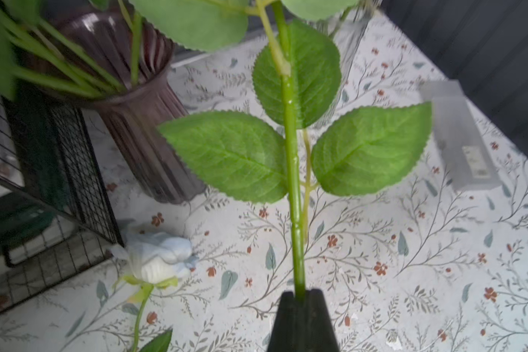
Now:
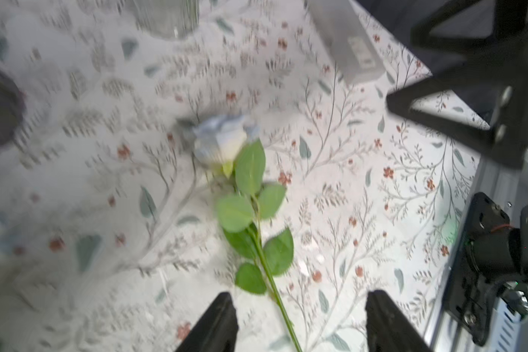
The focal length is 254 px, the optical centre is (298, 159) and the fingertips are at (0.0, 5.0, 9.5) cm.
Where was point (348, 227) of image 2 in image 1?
[436, 340]
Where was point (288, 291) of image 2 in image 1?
out of view
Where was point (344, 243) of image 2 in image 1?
out of view
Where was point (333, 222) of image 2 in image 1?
[421, 329]
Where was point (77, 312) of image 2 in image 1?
[213, 328]
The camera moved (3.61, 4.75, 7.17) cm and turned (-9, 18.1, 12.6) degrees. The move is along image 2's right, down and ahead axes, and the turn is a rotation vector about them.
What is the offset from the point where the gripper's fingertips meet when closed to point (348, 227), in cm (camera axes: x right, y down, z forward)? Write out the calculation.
Same point in image 1: (436, 340)
Lens distortion: small, but non-square pixels can throw off triangulation
Depth ≈ 33.4 cm
Right of the camera ≈ 6.6 cm
Down from the camera ≈ 8.4 cm
Offset = (right, down, depth) - fingertips = (6.6, 8.4, 33.4) - (0.0, 5.0, 9.5) = (6.6, 3.4, 23.9) cm
Between the fingers? no
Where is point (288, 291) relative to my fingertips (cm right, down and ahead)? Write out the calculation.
Same point in image 1: out of view, so can't triangulate
Depth ≈ 28.4 cm
Right of the camera ≈ -1.1 cm
Down from the camera ≈ 13.9 cm
Offset = (right, down, depth) - fingertips = (-1.1, 13.9, 28.4) - (0.0, 5.0, 9.5) = (-1.1, 8.9, 18.9) cm
Between the fingers? no
